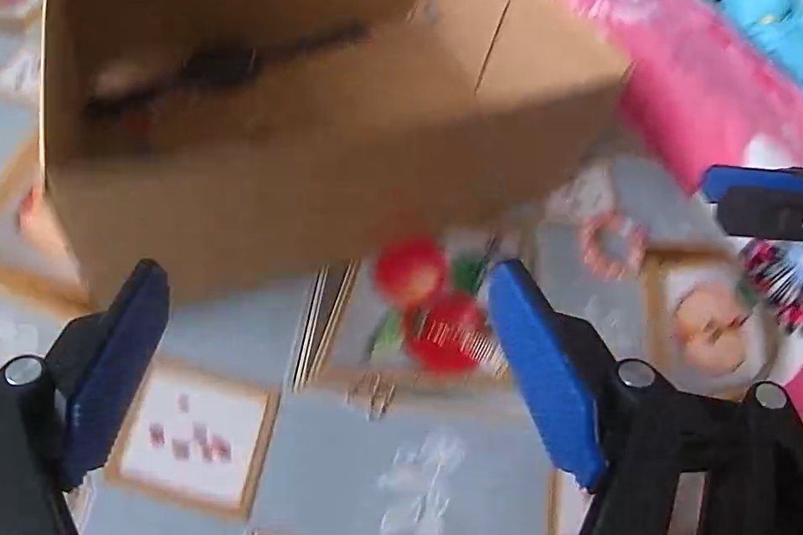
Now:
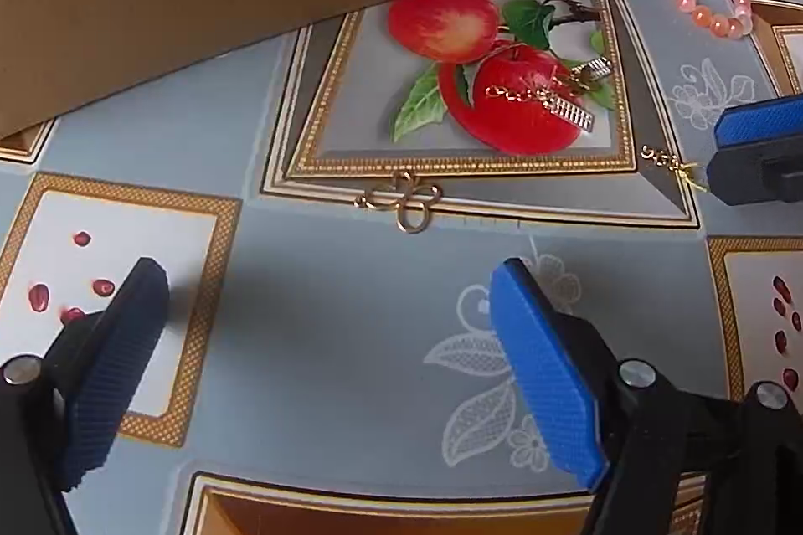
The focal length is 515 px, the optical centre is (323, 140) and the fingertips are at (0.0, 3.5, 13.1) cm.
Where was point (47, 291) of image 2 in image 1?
[162, 432]
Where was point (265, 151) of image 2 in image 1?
[296, 360]
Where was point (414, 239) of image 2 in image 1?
[376, 420]
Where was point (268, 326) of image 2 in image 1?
[295, 462]
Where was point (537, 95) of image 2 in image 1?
[462, 331]
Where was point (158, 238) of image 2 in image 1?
[232, 411]
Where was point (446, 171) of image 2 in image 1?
[399, 381]
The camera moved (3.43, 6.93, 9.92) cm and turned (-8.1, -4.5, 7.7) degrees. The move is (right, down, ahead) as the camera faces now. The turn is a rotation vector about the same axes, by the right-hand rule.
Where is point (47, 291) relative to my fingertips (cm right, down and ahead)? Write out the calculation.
In image 1: (162, 432)
Lens distortion: noticeable, but triangulation still works here
Without the rotation = (162, 432) rotated by (8.1, 4.5, -7.7) degrees = (247, 353)
Parallax in x = 247 − 47 = 200 px
Pixels from centre = 247 − 323 = -76 px
Depth = (focal length × move right − pixels from centre × move ahead) ÷ parallax = (515 × 3.43 − (-76) × 9.92) ÷ 200 = (1766.45 − (-753.92)) ÷ 200 = 2520.37 ÷ 200 = 12.6 cm
Right of the camera ≈ -7.8 cm
Down from the camera ≈ 4.3 cm
From the fingertips = (right, down, depth) − fingertips = (-7.8, 4.3, 12.6) − (0.0, 3.5, 13.1) = (-7.8, 0.8, -0.5) cm
If I closed now, would that point be between the fingertips? no
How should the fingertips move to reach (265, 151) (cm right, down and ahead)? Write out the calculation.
In image 1: (296, 360)
Lens distortion: too large to triangulate
Depth by eye ≈ 14.7 cm
Right of the camera = (x − centre x) × depth ÷ focal length = (265 − 323) × 14.7 ÷ 515 = -1.7 cm
Down from the camera = (y − centre y) × depth ÷ focal length = (151 − 140) × 14.7 ÷ 515 = 0.3 cm
From the fingertips = (right, down, depth) − fingertips = (-1.7, 0.3, 14.7) − (0.0, 3.5, 13.1) = (-1.7, -3.2, 1.6) cm
If I closed now, would that point be between the fingertips? no
